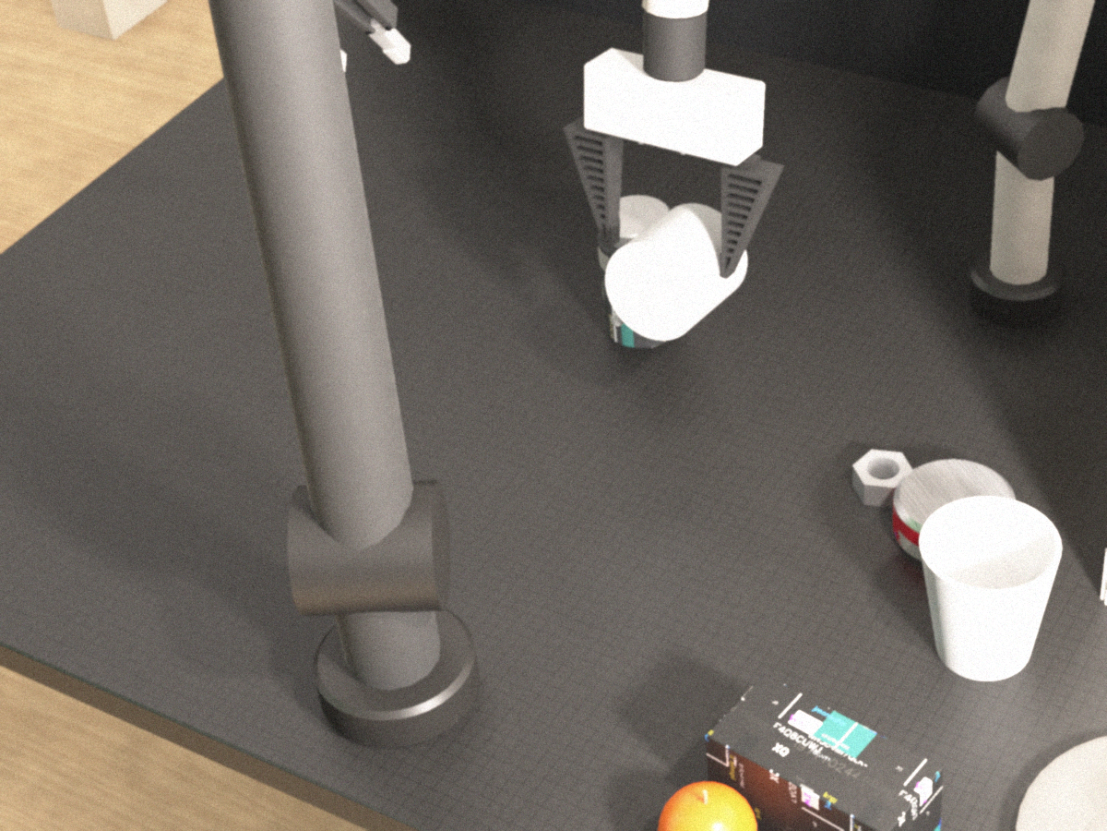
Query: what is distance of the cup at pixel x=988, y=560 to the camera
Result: 1.37 m
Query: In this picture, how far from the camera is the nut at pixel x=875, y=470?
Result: 1.51 m
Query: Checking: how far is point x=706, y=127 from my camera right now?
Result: 1.40 m
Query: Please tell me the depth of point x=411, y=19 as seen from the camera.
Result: 2.11 m
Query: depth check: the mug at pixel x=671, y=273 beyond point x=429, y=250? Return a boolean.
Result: false
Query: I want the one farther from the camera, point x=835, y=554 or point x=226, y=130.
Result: point x=226, y=130
